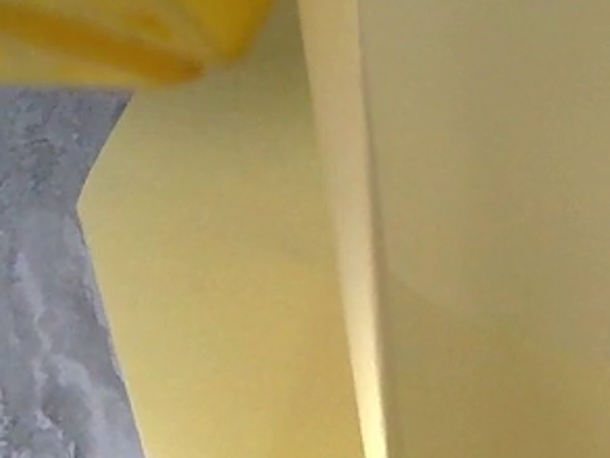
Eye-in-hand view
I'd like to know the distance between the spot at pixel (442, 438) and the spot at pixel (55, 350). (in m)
Around 0.064 m

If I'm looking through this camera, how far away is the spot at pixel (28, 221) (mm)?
Around 147 mm

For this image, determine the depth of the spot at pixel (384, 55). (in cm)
Around 13.6 cm

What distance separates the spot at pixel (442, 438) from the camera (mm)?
Around 106 mm

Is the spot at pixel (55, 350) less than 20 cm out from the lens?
Yes

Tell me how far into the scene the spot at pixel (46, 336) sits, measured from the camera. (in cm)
Around 13.6 cm

